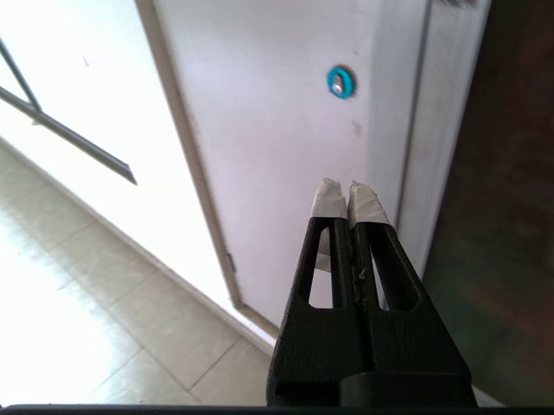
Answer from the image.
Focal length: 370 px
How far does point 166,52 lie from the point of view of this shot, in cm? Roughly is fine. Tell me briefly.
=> Somewhere near 83 centimeters.
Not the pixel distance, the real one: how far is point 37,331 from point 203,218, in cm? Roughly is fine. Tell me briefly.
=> My estimate is 120 centimeters.
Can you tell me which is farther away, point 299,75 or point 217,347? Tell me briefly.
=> Point 217,347 is deeper.
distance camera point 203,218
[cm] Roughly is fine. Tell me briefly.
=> Looks like 112 centimeters.
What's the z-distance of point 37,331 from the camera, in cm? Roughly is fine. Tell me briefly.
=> Roughly 177 centimeters.
